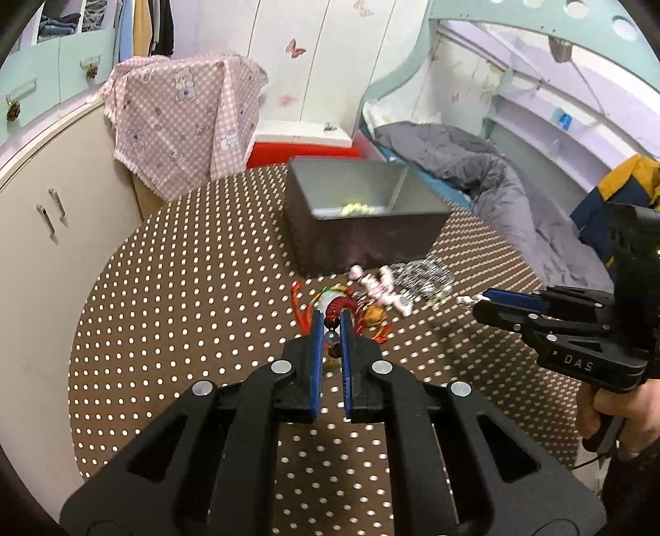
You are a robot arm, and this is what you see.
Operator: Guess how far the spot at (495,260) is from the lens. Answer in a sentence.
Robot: From where the picture was taken, the spot at (495,260) is about 11.8 in away.
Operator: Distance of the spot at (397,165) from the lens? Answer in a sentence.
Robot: The spot at (397,165) is at a depth of 10.6 in.
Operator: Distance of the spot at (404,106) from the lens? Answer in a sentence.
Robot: The spot at (404,106) has a depth from the camera of 59.2 in.
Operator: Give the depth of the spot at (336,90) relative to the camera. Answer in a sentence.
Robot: Relative to the camera, the spot at (336,90) sits at a depth of 53.8 in.
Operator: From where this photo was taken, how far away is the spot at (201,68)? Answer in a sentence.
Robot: The spot at (201,68) is at a depth of 22.9 in.
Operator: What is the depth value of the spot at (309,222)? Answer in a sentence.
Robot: The camera sees the spot at (309,222) at a depth of 7.1 in.
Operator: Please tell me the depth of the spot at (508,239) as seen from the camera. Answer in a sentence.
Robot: From the viewpoint of this photo, the spot at (508,239) is 26.4 in away.
